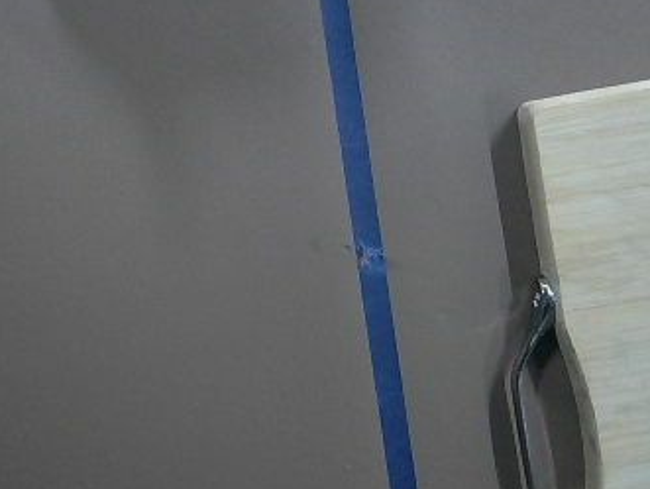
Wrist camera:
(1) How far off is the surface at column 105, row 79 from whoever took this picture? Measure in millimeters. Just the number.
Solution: 314
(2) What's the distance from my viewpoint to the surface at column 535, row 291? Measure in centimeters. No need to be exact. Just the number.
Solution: 33
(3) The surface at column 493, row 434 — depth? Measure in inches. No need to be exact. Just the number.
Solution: 13
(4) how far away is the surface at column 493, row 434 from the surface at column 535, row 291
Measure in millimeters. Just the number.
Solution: 54
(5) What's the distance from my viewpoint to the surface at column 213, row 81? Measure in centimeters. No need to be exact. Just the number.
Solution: 32
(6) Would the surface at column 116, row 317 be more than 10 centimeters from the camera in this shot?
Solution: yes
